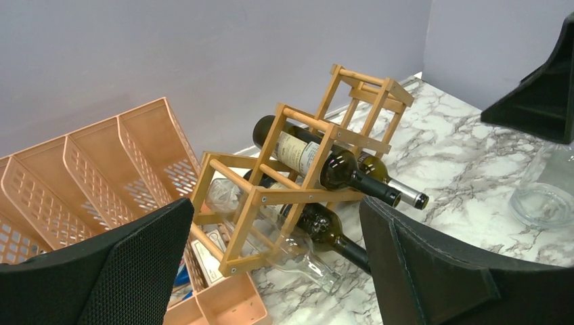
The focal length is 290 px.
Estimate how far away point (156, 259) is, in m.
0.108
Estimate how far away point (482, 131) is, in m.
0.707
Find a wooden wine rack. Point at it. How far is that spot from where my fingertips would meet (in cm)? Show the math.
Where the fingertips would meet: pixel (275, 203), depth ≈ 14.9 cm
Wooden wine rack: pixel (298, 194), depth ≈ 41.7 cm
Forward = object depth - fingertip depth = 41.7 - 14.9 = 26.8 cm
Right of the fingertips ≈ 1.9 cm
Down from the fingertips ≈ 2.2 cm
Distance = sqrt(forward^2 + right^2 + down^2) = sqrt(26.8^2 + 1.9^2 + 2.2^2) = 27.0 cm
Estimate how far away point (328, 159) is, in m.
0.465
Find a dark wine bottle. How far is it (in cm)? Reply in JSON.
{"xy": [319, 221], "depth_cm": 47.3}
